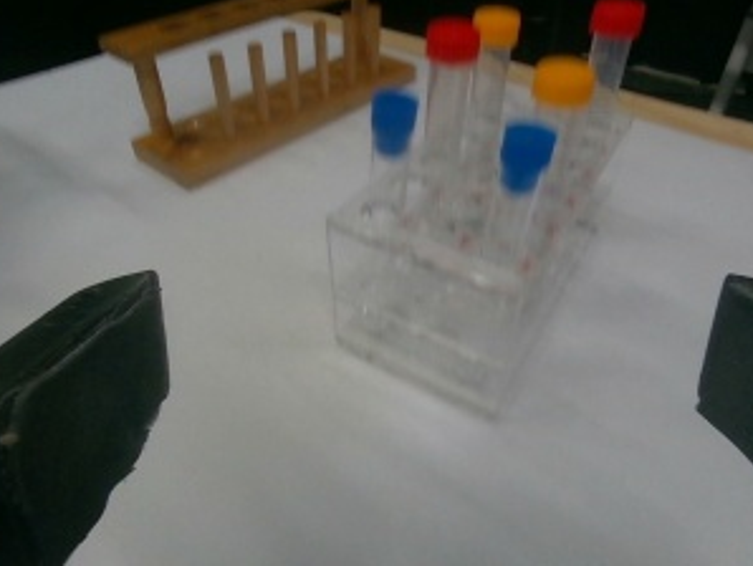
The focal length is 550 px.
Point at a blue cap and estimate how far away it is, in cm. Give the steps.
Location: (392, 102)
Edge pixels: (395, 92), (395, 155)
Apparent span = 155 - 92 = 63 px
True span ≈ 2.1 cm
Distance = focal length × true span / apparent span = 550 × 2.1 / 63 = 18.3 cm
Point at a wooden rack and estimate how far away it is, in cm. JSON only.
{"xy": [195, 145], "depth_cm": 37.6}
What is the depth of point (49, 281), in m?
0.29
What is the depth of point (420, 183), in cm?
23.9
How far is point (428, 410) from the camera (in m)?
0.23
